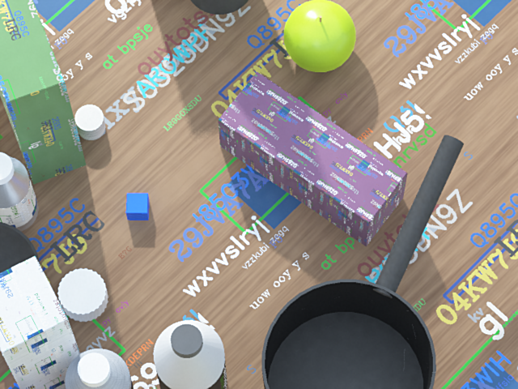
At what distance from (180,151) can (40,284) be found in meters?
0.324

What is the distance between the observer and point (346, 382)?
1.894 meters

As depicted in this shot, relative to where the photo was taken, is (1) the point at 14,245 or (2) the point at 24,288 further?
(1) the point at 14,245

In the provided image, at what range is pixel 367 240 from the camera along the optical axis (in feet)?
6.337

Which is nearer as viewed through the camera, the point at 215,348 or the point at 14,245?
the point at 215,348

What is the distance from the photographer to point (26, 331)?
1701 millimetres

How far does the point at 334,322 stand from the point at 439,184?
187 mm

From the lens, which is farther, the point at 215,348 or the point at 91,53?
the point at 91,53

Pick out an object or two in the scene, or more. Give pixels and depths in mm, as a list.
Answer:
- cap [82, 295]: 1906 mm
- bottle [190, 357]: 1746 mm

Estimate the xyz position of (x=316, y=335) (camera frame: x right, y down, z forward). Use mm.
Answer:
(60, 145, 1912)

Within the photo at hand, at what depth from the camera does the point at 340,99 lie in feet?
6.597

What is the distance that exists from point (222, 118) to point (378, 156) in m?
0.166

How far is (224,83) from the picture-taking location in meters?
2.019

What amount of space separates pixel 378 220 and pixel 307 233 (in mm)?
83

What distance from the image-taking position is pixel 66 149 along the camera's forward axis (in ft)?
6.329

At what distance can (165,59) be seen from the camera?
6.659 feet

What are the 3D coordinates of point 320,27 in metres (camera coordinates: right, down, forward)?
(0.065, -0.176, 1.963)

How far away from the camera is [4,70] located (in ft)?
5.870
